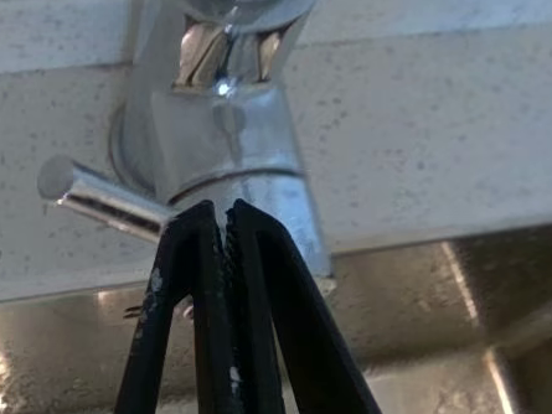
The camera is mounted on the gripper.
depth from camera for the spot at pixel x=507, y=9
Roughly 419 millimeters.
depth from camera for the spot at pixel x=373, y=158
Roughly 379 millimeters.
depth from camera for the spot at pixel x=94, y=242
Roughly 326 millimeters.
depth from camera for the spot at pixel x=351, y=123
Roughly 383 millimeters.
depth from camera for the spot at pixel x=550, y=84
Roughly 425 millimeters.
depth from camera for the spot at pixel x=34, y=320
Roughly 339 millimeters.
